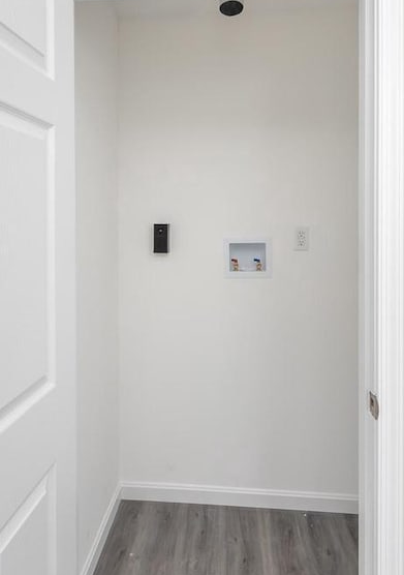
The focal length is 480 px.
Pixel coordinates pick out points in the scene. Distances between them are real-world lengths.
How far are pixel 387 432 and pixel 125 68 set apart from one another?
6.80 feet

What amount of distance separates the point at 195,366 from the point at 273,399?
16.9 inches

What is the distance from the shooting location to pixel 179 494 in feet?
8.44

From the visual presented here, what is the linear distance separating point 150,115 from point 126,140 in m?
0.17

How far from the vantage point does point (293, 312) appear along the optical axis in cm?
244

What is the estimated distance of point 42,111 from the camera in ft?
3.35

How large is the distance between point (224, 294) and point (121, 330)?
574 millimetres

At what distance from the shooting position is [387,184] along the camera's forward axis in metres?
1.20

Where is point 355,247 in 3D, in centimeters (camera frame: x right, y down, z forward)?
(76, -20, 238)

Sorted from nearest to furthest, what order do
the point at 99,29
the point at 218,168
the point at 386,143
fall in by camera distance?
the point at 386,143 < the point at 99,29 < the point at 218,168

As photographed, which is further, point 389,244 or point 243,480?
point 243,480

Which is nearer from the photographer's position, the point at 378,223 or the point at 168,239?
the point at 378,223

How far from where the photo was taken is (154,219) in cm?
247

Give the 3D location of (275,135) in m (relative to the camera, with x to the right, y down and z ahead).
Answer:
(0.37, -0.76, 2.37)

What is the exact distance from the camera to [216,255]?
8.05ft

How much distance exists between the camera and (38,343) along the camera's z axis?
3.42 ft

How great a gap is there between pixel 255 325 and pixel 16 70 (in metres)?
1.79

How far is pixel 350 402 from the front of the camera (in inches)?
96.9

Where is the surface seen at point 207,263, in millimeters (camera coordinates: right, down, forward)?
(27, -128, 2461)

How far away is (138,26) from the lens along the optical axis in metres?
2.38

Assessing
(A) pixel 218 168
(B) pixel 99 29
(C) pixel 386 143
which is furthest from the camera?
(A) pixel 218 168

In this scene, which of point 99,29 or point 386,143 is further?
point 99,29

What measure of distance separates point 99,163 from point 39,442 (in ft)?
4.47
